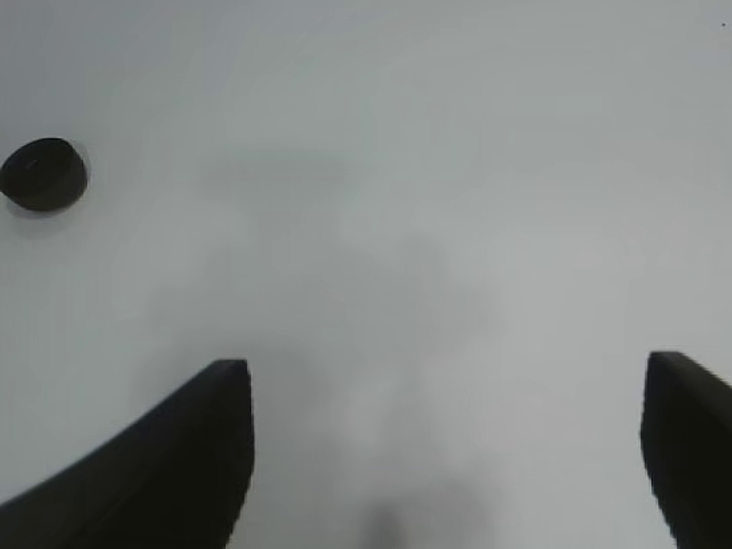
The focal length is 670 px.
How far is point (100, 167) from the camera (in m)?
0.431
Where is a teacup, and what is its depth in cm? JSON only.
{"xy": [43, 176], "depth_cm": 39.0}
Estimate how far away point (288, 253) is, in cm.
39.1
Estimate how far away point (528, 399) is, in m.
0.341
